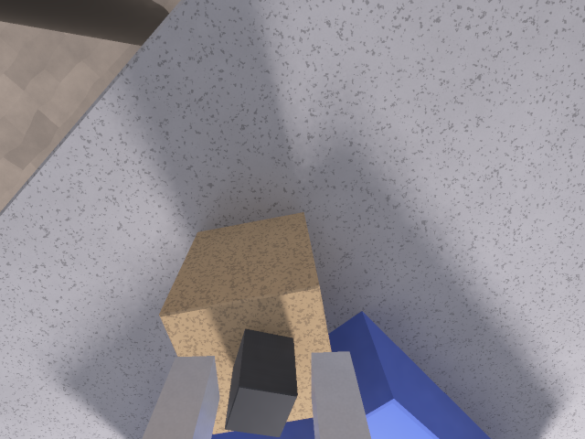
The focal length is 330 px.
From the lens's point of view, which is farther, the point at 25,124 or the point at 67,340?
the point at 25,124

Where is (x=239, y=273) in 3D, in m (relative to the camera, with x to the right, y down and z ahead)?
(-0.025, 0.025, 0.156)

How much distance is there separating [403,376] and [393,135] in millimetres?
154

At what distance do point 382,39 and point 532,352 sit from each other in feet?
0.873

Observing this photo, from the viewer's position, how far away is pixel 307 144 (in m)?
0.190

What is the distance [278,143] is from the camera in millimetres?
189

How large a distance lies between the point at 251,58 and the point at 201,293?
0.390ft

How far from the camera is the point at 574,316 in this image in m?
0.255

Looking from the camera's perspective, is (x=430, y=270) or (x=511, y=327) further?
(x=511, y=327)

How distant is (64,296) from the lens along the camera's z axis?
0.735 ft

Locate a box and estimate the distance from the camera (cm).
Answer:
(249, 295), 13.9 cm

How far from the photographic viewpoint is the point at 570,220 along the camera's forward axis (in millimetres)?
220

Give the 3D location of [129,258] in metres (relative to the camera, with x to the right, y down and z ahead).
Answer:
(-0.105, 0.025, 0.214)

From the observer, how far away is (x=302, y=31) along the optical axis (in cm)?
16.7

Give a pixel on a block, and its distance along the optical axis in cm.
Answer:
(262, 384), 12.0 cm

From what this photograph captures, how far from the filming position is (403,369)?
228 mm

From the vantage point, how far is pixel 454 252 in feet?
0.739

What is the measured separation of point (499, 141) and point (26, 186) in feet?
0.906
